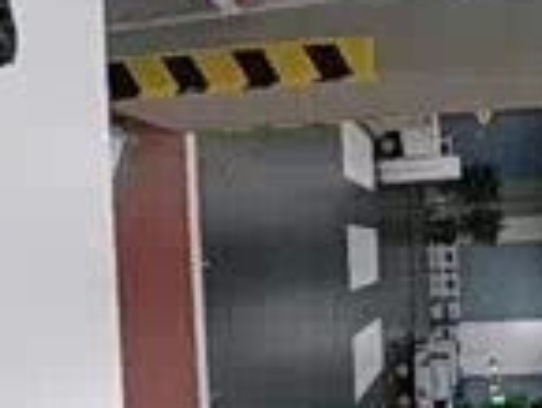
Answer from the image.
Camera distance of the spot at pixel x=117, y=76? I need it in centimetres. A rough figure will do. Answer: Approximately 222 centimetres.
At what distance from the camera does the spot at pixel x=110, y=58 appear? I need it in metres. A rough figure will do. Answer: Depth: 2.20 metres.
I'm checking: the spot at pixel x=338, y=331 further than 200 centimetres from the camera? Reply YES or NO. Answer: YES.
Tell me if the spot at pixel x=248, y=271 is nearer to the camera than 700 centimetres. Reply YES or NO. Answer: YES.
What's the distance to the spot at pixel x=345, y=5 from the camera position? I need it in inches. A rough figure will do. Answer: The camera is 80 inches from the spot at pixel x=345, y=5.
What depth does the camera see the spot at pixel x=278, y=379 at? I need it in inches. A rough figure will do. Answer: It's about 169 inches away.
